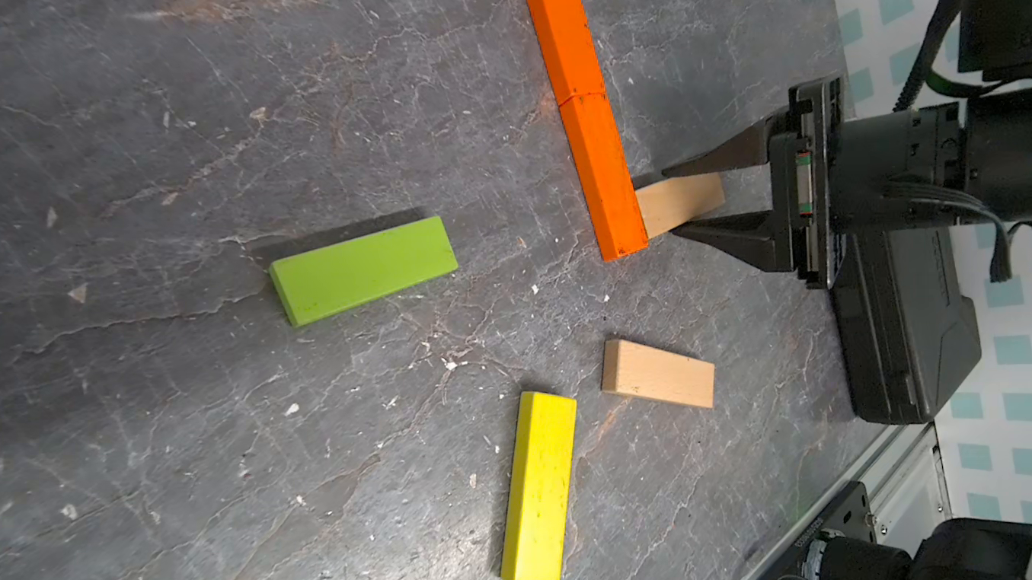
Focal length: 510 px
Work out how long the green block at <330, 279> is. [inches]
About 2.9 in
